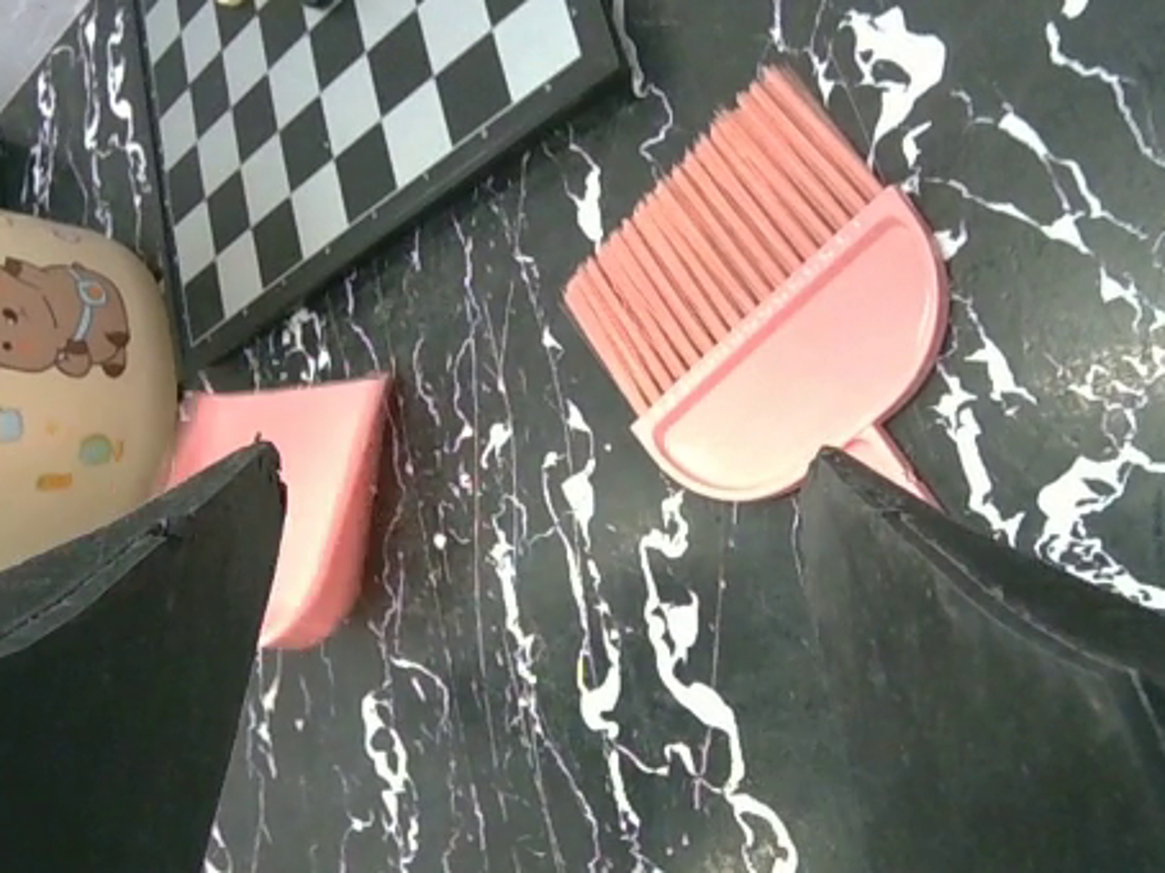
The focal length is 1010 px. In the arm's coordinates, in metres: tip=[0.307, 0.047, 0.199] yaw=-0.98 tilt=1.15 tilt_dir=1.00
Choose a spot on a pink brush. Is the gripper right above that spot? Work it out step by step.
Pink brush: pixel (760, 309)
Spot straight below the gripper: (974, 473)
Gap right in the picture ≈ -0.062 m
Gap up in the picture ≈ 0.053 m
Picture right, in the arm's axes = (cos(yaw), sin(yaw)) = (cos(-0.98), sin(-0.98)) = (0.557, -0.830)
Picture up, in the arm's axes = (-sin(yaw), cos(yaw)) = (0.830, 0.557)
Move = gap right × picture right + gap up × picture up = -0.062 × (0.557, -0.830) + 0.053 × (0.830, 0.557) = (0.009, 0.081) m
Target = tip + move = (0.307, 0.047) + (0.009, 0.081) = (0.316, 0.128) m
Length of the move = √(0.009² + 0.081²) = 0.081 m
Lined up (within 0.02 m)? 0.081 ≥ 0.02, so no
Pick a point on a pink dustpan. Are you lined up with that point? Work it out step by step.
Pink dustpan: pixel (327, 430)
Spot straight below the gripper: (974, 473)
Gap right in the picture ≈ -0.269 m
Gap up in the picture ≈ 0.017 m
Picture right, in the arm's axes = (cos(yaw), sin(yaw)) = (cos(-0.98), sin(-0.98)) = (0.557, -0.830)
Picture up, in the arm's axes = (-sin(yaw), cos(yaw)) = (0.830, 0.557)
Move = gap right × picture right + gap up × picture up = -0.269 × (0.557, -0.830) + 0.017 × (0.830, 0.557) = (-0.136, 0.233) m
Target = tip + move = (0.307, 0.047) + (-0.136, 0.233) = (0.171, 0.280) m
Length of the move = √((-0.136)² + 0.233²) = 0.270 m
Lined up (within 0.02 m)? 0.270 ≥ 0.02, so no
